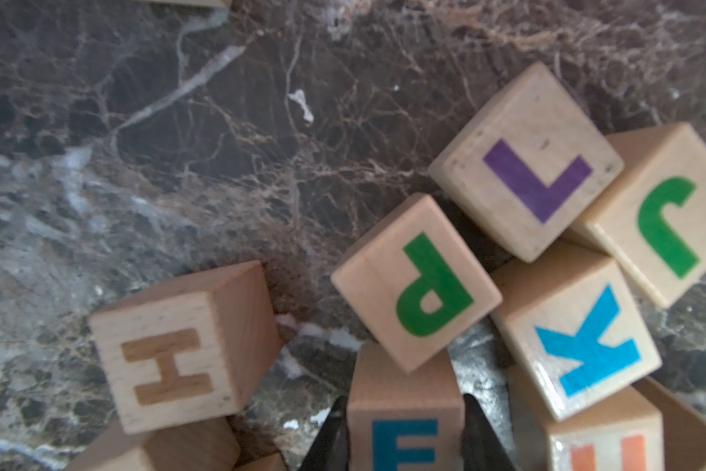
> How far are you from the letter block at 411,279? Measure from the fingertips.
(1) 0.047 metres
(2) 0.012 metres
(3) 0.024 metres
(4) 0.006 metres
(1) 0.047 metres
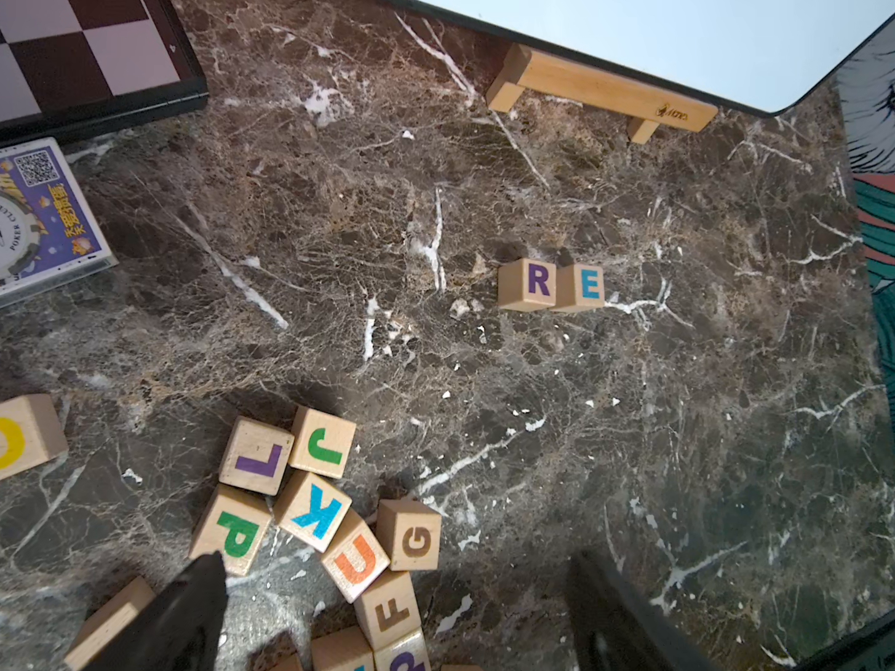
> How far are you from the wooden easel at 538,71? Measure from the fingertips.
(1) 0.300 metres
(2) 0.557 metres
(1) 0.300 metres
